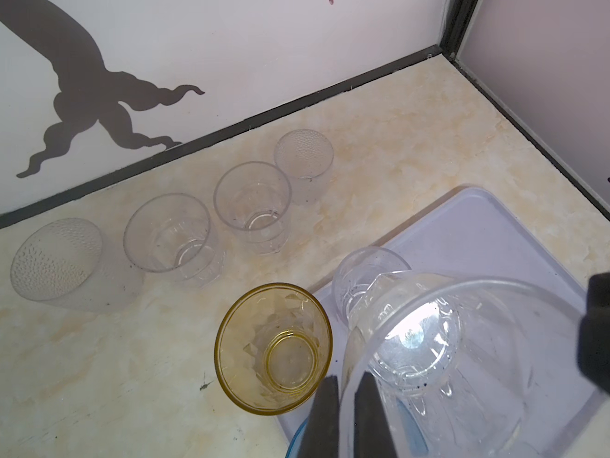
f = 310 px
Which one is deeper in the image, the surface at 305,437 or the surface at 592,41?
=> The surface at 592,41.
Which one is deeper in the image, the surface at 321,293 or the surface at 111,156?
=> The surface at 111,156.
Which one is deeper in the image, the surface at 323,448 or the surface at 481,167?
=> The surface at 481,167.
Please compute the straight-line distance between the surface at 111,156 and the surface at 481,167. No need to be exact.
=> Roughly 55 cm.
I'd like to know the distance between the surface at 305,437 and the surface at 321,293. No need to be exact.
=> Roughly 32 cm.
what is distance of the surface at 470,221 to the camera
No need to be exact.
=> Roughly 41 cm.
I want to know how far the surface at 470,221 is from the surface at 592,41. No need to be exact.
=> Roughly 31 cm.
